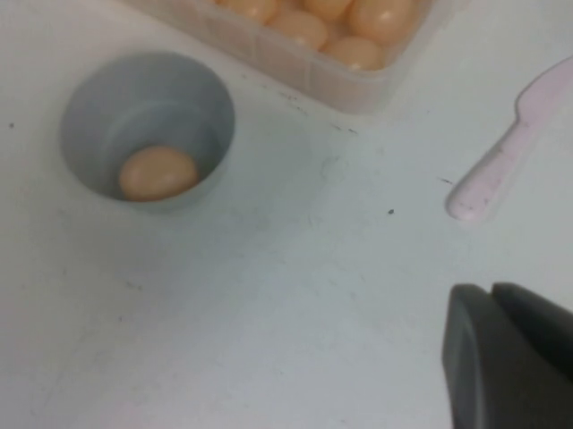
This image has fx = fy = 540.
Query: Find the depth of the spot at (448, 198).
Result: 39.4 cm
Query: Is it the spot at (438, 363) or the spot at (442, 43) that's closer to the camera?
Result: the spot at (438, 363)
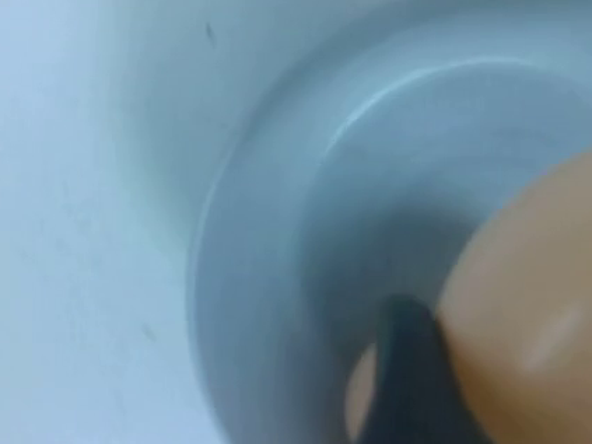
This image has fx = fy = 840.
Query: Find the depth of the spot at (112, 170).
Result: 21.5 cm
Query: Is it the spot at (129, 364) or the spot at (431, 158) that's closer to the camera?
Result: the spot at (431, 158)
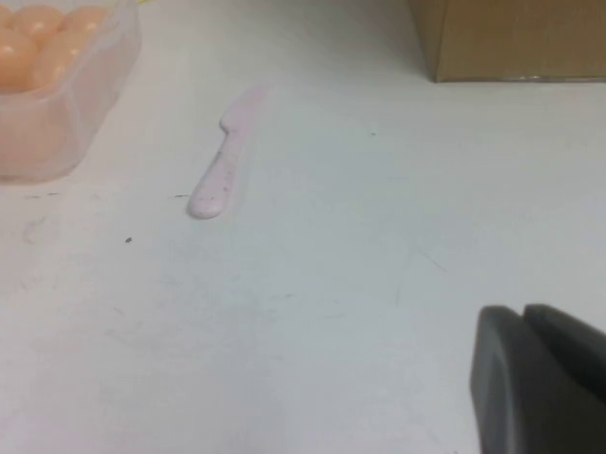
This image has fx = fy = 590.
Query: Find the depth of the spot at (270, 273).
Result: 31.3 cm
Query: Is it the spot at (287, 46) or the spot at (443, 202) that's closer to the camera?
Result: the spot at (443, 202)
